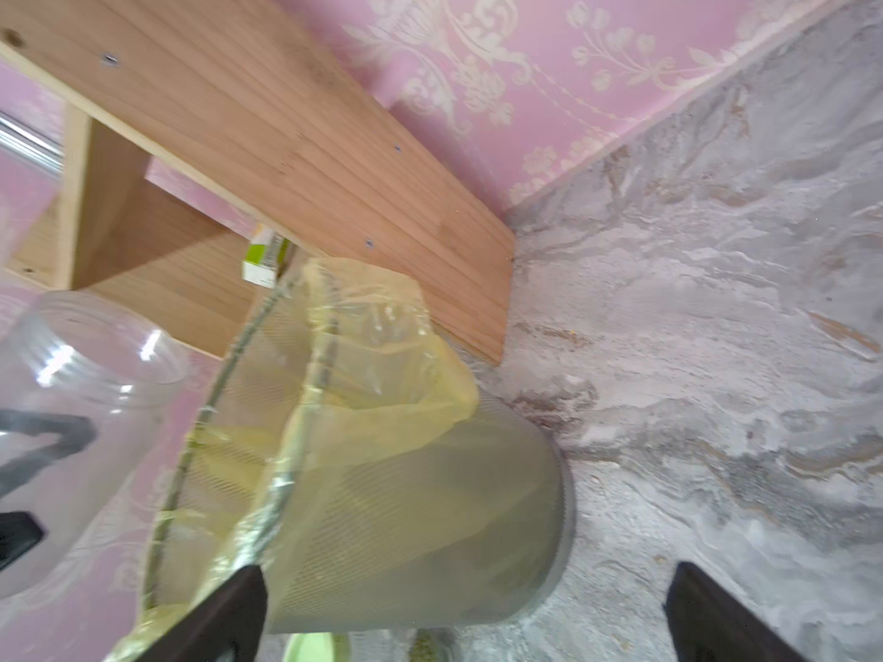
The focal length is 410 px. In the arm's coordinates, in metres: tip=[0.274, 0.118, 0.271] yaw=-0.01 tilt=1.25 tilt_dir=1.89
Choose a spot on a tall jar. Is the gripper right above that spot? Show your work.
Tall jar: pixel (38, 432)
Going straight down, the gripper lands at: (773, 655)
Offset right in the image ≈ -0.156 m
Offset up in the image ≈ 0.058 m
Image right, in the arm's axes = (cos(yaw), sin(yaw)) = (cos(-0.01), sin(-0.01)) = (1.000, -0.010)
Image up, in the arm's axes = (-sin(yaw), cos(yaw)) = (0.010, 1.000)
Move = offset right × image right + offset up × image up = -0.156 × (1.000, -0.010) + 0.058 × (0.010, 1.000) = (-0.155, 0.060) m
New position = tip + move = (0.274, 0.118) + (-0.155, 0.060) = (0.119, 0.178) m
Length of the move = √((-0.155)² + 0.060²) = 0.166 m
Lined up (within 0.02 m)? 0.166 ≥ 0.02, so no
